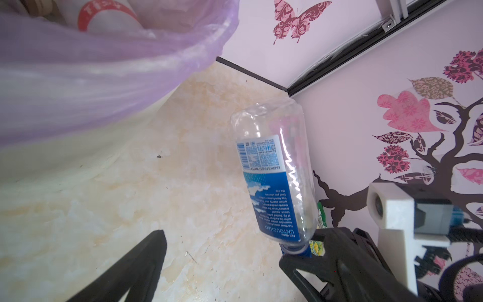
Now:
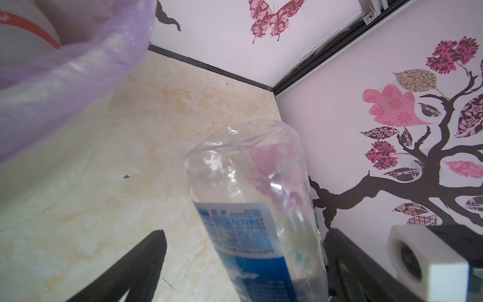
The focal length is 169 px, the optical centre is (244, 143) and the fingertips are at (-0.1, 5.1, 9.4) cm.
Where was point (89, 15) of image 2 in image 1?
[157, 8]
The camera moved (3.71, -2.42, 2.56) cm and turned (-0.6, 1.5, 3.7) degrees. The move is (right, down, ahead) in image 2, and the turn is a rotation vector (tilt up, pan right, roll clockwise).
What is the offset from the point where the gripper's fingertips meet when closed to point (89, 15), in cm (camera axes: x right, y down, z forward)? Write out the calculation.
In image 1: (157, 8)
Lens distortion: small
Corrected for the turn = (157, 8) rotated by (0.6, -1.5, -3.7) degrees = (142, 9)
Shift in x = 142 - 89 = 53 px
Pixels from centre = 142 - 244 = -102 px
Depth = (focal length * move right - pixels from centre * move ahead) / shift = (169 * 3.71 - (-102) * 2.56) / 53 = (626.99 - (-261.12)) / 53 = 888.11 / 53 = 16.8 cm
Right of the camera ≈ -15.5 cm
Down from the camera ≈ -11.9 cm
Offset = (right, down, depth) - fingertips = (-15.5, -11.9, 16.8) - (-0.1, 5.1, 9.4) = (-15.4, -17.0, 7.4) cm
Would the fingertips close on that exact spot? no
